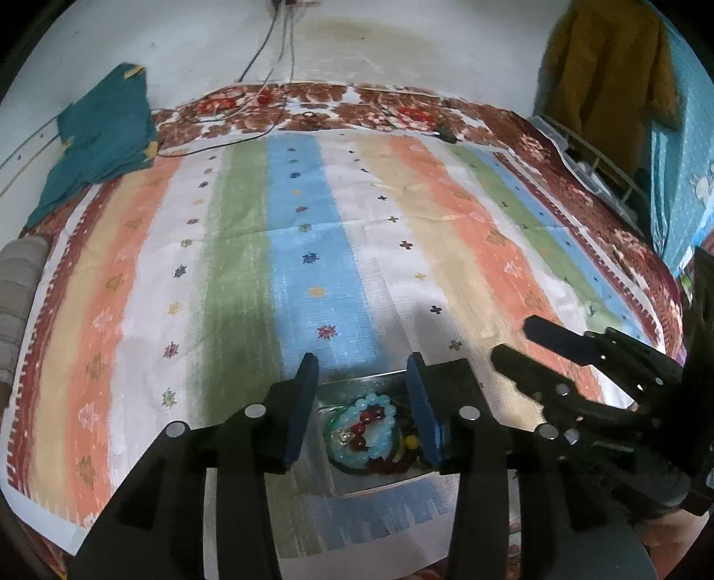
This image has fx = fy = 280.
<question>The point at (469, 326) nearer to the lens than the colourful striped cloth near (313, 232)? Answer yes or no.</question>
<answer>Yes</answer>
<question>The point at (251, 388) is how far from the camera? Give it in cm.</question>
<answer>24.9 centimeters</answer>
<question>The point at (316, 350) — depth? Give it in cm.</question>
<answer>29.3 centimeters</answer>
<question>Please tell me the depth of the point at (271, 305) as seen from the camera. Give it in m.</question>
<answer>0.317 meters</answer>
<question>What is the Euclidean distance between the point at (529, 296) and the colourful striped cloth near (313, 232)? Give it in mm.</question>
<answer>365 millimeters</answer>
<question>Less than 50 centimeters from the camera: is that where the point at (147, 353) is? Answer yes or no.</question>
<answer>Yes</answer>
